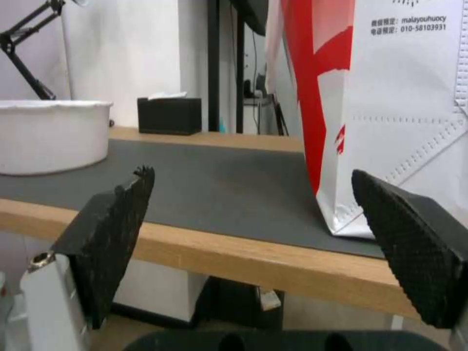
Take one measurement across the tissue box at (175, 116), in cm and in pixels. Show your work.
Actual span ≈ 22.5 cm
Edge pixels: (138, 116), (201, 116)
Span in pixels = 201 - 138 = 63 px
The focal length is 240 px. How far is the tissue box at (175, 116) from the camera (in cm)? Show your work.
Depth = focal length * actual span / span in pixels = 240 * 22.5 / 63 = 85.7 cm
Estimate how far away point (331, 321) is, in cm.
121.7
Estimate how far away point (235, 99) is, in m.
1.671
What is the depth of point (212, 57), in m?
1.007
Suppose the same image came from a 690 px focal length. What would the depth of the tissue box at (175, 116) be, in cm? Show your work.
Depth = focal length * actual span / span in pixels = 690 * 22.5 / 63 = 246.4 cm
